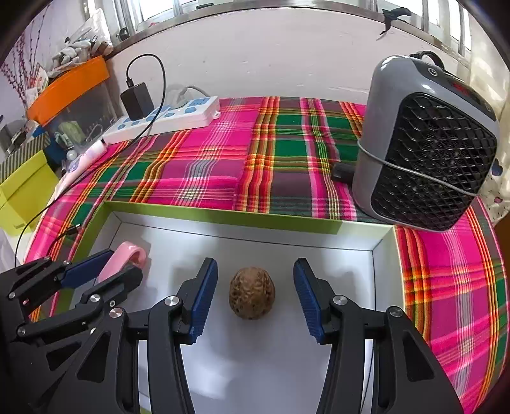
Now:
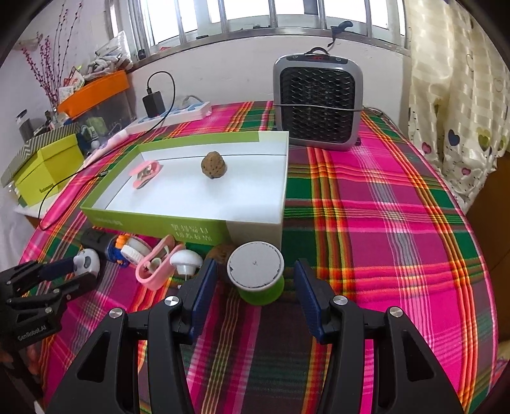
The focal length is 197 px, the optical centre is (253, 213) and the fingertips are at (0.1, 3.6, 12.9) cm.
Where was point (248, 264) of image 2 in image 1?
out of view
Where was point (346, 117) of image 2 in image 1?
[465, 200]
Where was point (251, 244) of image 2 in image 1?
out of view
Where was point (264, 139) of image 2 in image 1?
[345, 233]
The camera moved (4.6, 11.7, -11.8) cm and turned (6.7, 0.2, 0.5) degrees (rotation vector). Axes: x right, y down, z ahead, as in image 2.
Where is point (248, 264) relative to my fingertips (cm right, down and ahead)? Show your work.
Same point in image 1: out of view, so can't triangulate
Depth by eye: about 11.2 cm
Right of the camera = (x - centre x) * depth / focal length = (248 - 253) * 11.2 / 197 = -0.3 cm
Down from the camera = (y - centre y) * depth / focal length = (264 - 213) * 11.2 / 197 = 2.9 cm
From the fingertips = (right, down, depth) - fingertips = (-0.3, 2.9, 11.2) - (0.1, 3.6, 12.9) = (-0.4, -0.7, -1.7) cm
Between the fingers? maybe
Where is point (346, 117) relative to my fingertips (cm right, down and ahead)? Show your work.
Same point in image 1: (465, 200)
Lens distortion: too large to triangulate
Depth by eye: about 19.9 cm
Right of the camera: about 11.4 cm
Down from the camera: about -11.8 cm
From the fingertips = (right, down, depth) - fingertips = (11.4, -11.8, 19.9) - (0.1, 3.6, 12.9) = (11.3, -15.4, 7.0) cm
Between the fingers? no
